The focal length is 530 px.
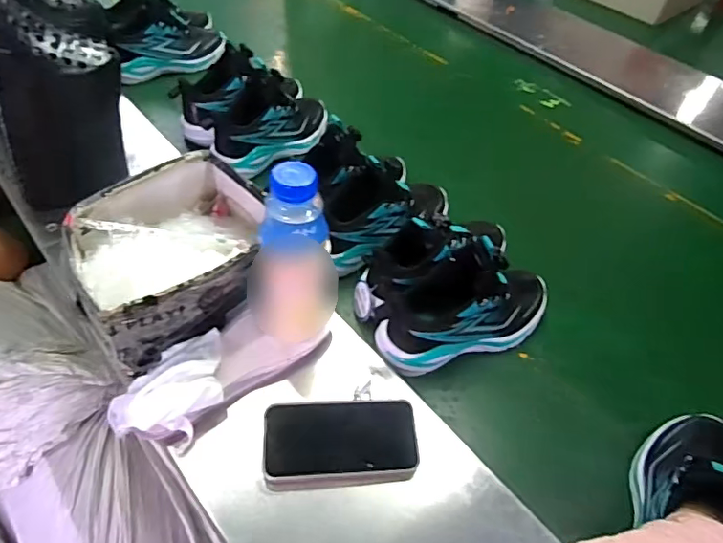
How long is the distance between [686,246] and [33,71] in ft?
3.218

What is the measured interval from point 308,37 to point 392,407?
91.2 centimetres

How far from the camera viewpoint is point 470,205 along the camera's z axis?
3.473ft

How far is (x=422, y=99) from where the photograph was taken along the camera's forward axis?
3.529ft

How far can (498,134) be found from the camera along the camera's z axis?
1.030 metres

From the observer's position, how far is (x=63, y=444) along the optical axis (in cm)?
76.5

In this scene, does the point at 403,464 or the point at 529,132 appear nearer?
the point at 403,464

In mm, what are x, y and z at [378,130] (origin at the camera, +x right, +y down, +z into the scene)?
(34, -286, 1082)

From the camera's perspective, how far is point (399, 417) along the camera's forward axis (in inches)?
20.87

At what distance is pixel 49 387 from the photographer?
0.792 meters

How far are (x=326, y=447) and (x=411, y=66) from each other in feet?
2.739

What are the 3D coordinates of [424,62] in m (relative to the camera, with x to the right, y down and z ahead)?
(0.128, -0.427, 1.090)

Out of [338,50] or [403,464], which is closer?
[403,464]

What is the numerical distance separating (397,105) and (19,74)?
0.672 metres

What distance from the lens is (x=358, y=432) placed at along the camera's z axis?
52.8 cm

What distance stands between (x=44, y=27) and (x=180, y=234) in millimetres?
303

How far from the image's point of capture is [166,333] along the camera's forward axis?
538 millimetres

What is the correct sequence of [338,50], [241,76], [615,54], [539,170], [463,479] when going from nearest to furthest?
[463,479]
[241,76]
[539,170]
[338,50]
[615,54]

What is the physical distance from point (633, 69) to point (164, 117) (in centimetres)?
181.5

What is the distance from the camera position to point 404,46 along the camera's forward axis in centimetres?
111.4

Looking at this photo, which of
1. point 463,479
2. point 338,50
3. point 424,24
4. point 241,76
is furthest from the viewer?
point 424,24

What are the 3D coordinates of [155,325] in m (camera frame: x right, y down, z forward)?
(-0.202, 0.053, 0.521)
